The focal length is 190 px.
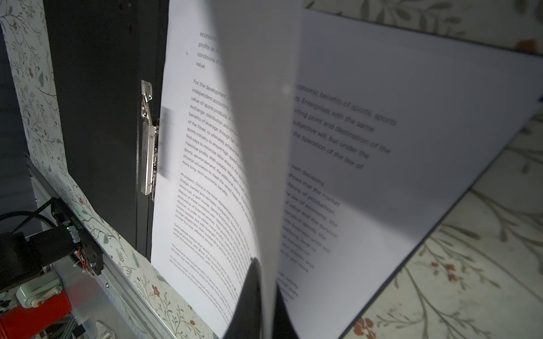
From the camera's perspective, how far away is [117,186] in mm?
265

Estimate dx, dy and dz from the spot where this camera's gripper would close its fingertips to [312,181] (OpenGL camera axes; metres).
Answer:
(0.034, 0.041, -0.030)

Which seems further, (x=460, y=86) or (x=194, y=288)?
(x=194, y=288)

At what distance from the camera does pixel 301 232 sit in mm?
137

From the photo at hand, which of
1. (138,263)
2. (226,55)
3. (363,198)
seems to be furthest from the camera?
(138,263)

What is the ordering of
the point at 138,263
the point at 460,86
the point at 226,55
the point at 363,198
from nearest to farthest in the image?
the point at 460,86 → the point at 363,198 → the point at 226,55 → the point at 138,263

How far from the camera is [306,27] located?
0.351 feet

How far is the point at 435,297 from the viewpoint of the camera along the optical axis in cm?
10.7

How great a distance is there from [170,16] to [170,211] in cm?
17.3

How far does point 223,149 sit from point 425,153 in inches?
5.06

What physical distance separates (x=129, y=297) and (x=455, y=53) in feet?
1.667

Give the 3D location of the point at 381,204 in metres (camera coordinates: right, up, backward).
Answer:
(0.067, -0.021, -0.107)

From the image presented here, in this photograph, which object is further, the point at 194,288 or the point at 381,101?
the point at 194,288

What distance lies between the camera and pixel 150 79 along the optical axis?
0.593ft

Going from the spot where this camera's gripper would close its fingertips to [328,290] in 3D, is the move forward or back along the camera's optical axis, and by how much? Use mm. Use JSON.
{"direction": "forward", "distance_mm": 42}

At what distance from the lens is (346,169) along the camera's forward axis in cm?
11.2

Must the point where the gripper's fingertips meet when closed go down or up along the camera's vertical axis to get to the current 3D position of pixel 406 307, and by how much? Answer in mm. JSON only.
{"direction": "down", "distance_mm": 30}

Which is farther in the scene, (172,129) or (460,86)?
(172,129)

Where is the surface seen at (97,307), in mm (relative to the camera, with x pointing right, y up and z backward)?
(-411, -335, -478)

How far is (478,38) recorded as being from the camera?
7.9 cm

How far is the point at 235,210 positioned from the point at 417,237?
0.408 ft

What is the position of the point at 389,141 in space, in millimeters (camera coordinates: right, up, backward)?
(66, 12, -99)

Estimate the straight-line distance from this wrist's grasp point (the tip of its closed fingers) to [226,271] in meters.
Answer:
0.114

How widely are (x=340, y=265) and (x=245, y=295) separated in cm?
8.3

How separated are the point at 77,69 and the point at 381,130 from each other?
0.353m

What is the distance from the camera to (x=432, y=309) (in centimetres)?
10.9

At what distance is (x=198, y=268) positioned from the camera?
0.215 meters
